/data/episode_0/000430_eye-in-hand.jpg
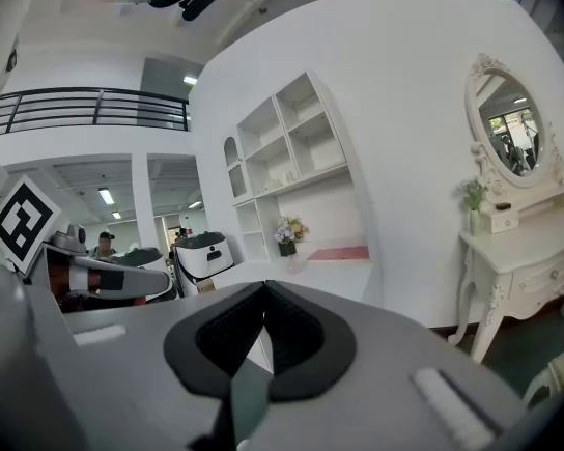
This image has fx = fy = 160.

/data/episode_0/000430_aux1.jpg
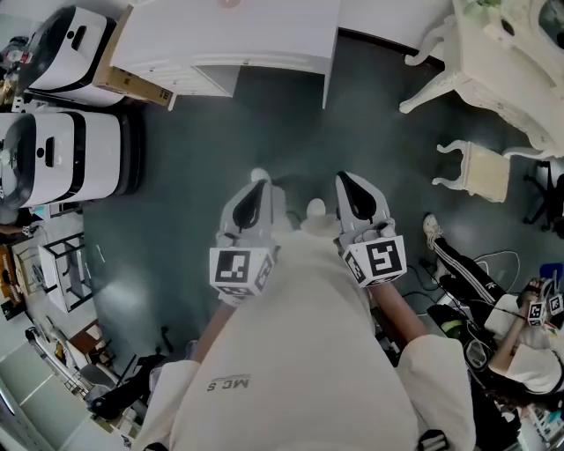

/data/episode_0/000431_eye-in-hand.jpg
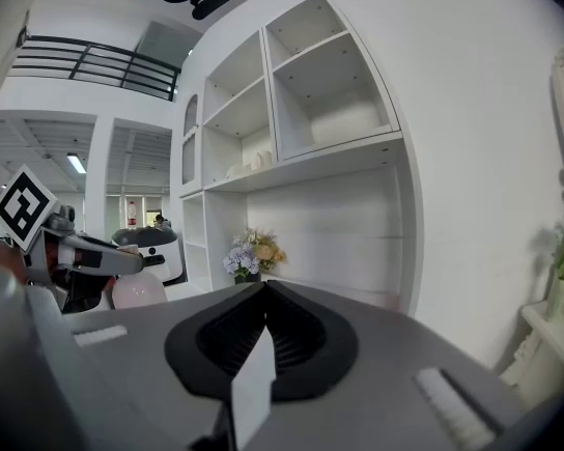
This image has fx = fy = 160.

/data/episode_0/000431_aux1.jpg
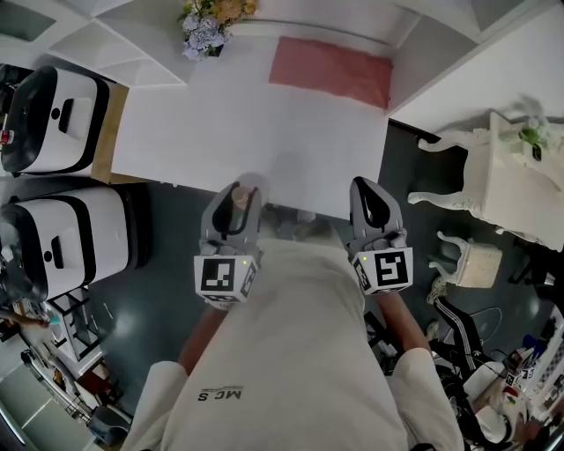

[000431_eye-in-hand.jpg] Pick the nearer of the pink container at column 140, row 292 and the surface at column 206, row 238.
The pink container at column 140, row 292
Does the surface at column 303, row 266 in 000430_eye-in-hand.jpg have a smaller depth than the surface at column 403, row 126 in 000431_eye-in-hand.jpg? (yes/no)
No
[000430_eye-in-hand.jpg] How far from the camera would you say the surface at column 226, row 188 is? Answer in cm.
169 centimeters
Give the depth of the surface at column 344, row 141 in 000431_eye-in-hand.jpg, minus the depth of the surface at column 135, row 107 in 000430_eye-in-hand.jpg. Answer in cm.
-116 centimeters
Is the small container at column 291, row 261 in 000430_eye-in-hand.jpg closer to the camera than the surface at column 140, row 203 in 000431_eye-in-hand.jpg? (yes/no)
Yes
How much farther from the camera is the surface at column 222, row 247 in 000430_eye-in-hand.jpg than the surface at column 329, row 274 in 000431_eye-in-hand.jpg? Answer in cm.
95 centimeters
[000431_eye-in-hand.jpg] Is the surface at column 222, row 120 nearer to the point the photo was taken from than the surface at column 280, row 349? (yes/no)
No
